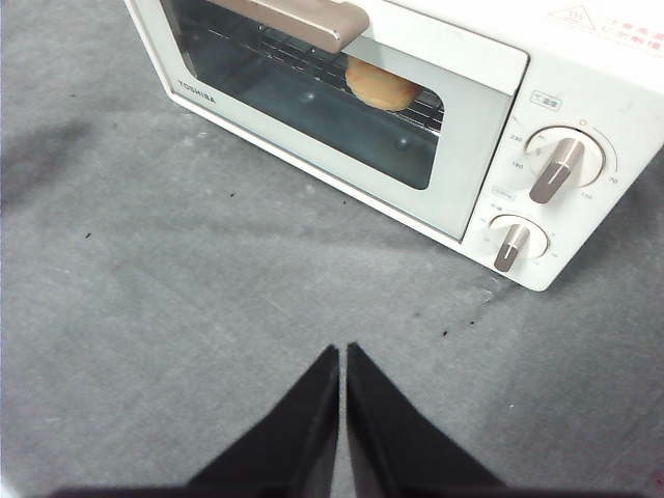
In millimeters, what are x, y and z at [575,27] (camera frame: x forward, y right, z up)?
(196, 98, 92)

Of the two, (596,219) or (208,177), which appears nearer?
(596,219)

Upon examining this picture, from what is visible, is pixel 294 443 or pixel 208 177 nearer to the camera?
pixel 294 443

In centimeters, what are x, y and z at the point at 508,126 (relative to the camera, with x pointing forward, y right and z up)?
(23.5, 8.4, 6.1)

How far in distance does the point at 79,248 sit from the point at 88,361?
10.0 centimetres

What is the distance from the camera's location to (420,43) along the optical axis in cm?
22.6

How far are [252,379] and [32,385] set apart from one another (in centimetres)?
15.7

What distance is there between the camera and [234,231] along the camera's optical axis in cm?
39.3

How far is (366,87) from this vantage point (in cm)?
32.2

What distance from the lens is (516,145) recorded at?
0.792 feet

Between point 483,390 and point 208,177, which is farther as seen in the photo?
point 208,177

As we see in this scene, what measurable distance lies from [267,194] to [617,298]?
0.958 feet

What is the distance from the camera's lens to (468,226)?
32.1 centimetres

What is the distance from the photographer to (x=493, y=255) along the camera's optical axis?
0.324 m

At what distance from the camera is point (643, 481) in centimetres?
29.3

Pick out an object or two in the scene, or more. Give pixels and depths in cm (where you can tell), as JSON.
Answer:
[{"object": "oven", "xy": [415, 115]}, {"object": "bread", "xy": [380, 87], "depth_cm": 31.7}]

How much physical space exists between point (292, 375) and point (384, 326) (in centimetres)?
7.6

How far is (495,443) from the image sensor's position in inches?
12.08
